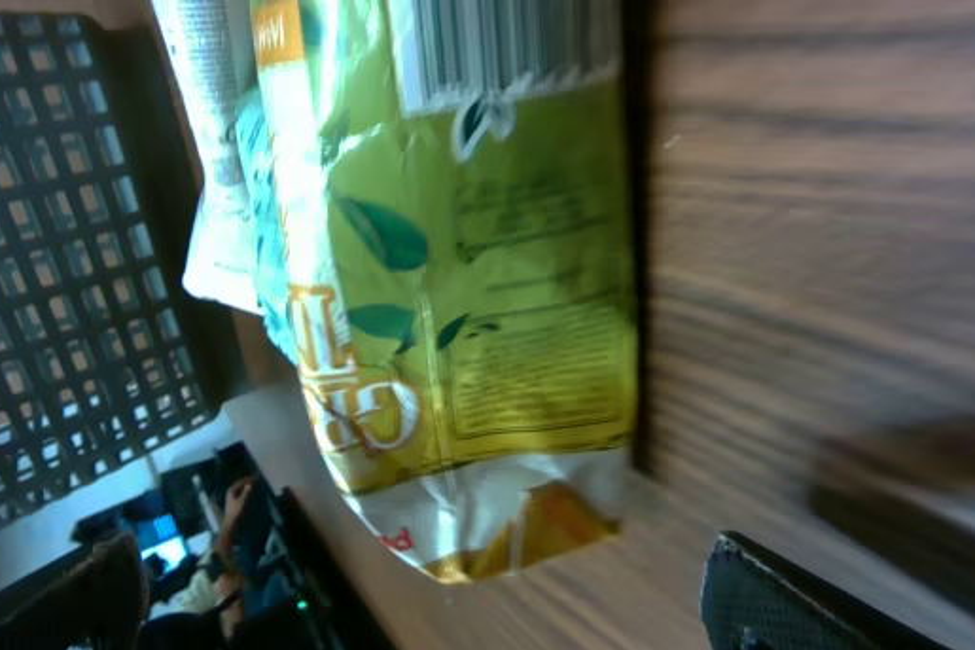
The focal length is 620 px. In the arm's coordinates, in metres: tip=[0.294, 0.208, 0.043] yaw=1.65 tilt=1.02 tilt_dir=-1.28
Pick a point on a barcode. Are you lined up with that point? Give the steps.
Barcode: at (521, 48)
Spot straight below the gripper: (643, 443)
Error right in the image ≈ -0.022 m
Error up in the image ≈ 0.068 m
Image right, in the arm's axes = (cos(yaw), sin(yaw)) = (cos(1.65), sin(1.65)) = (-0.079, 0.997)
Image up, in the arm's axes = (-sin(yaw), cos(yaw)) = (-0.997, -0.079)
Move = error right · image right + error up · image up = -0.022 · (-0.079, 0.997) + 0.068 · (-0.997, -0.079) = (-0.066, -0.027) m
New position = tip + move = (0.294, 0.208) + (-0.066, -0.027) = (0.228, 0.181) m
Distance to move = √((-0.066)² + (-0.027)²) = 0.071 m
Lined up (within 0.02 m)? 0.071 ≥ 0.02, so no
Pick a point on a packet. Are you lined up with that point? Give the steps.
Packet: at (440, 101)
Spot straight below the gripper: (643, 443)
Error right in the image ≈ -0.025 m
Error up in the image ≈ 0.061 m
Image right, in the arm's axes = (cos(yaw), sin(yaw)) = (cos(1.65), sin(1.65)) = (-0.079, 0.997)
Image up, in the arm's axes = (-sin(yaw), cos(yaw)) = (-0.997, -0.079)
Move = error right · image right + error up · image up = -0.025 · (-0.079, 0.997) + 0.061 · (-0.997, -0.079) = (-0.059, -0.030) m
New position = tip + move = (0.294, 0.208) + (-0.059, -0.030) = (0.235, 0.178) m
Distance to move = √((-0.059)² + (-0.030)²) = 0.066 m
Lined up (within 0.02 m)? 0.066 ≥ 0.02, so no
